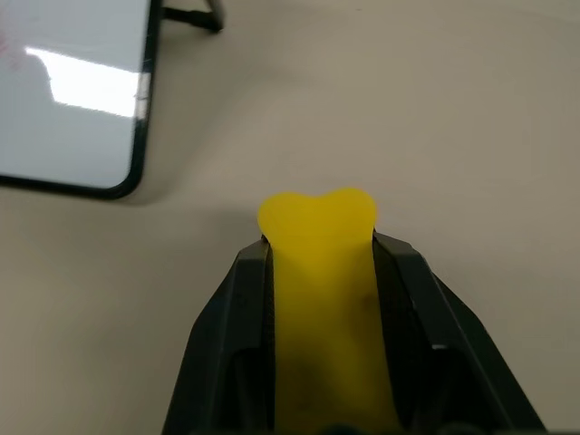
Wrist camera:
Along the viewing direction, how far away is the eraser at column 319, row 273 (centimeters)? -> That's 8.8 cm.
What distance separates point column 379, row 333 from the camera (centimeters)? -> 8.2 cm from the camera.
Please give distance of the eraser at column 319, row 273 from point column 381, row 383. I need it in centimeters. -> It's about 2.8 cm.
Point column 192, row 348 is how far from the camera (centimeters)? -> Depth: 6.3 cm.
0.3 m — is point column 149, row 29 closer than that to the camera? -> yes
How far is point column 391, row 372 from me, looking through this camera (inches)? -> Approximately 3.0 in.
